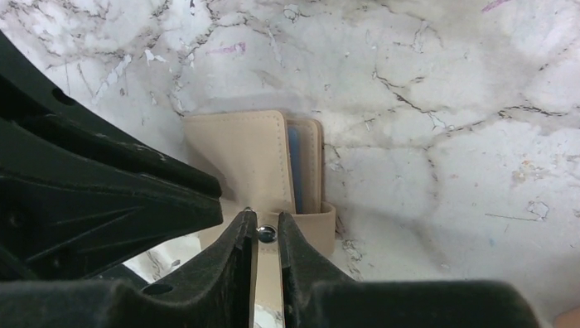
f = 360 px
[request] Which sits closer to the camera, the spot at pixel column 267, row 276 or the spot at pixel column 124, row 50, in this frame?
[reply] The spot at pixel column 267, row 276.
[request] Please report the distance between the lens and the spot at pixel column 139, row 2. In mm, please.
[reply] Roughly 211 millimeters.
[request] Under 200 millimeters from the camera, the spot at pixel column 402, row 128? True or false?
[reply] True.
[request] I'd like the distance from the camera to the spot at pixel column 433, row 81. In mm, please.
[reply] Roughly 143 millimeters.
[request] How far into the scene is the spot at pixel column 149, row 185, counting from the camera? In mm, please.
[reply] Roughly 146 millimeters.
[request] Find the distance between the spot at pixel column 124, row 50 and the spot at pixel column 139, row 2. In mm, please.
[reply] Roughly 34 millimeters.
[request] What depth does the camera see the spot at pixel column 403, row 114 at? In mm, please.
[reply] Roughly 152 millimeters.
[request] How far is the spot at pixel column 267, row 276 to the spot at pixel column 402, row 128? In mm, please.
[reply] Roughly 100 millimeters.
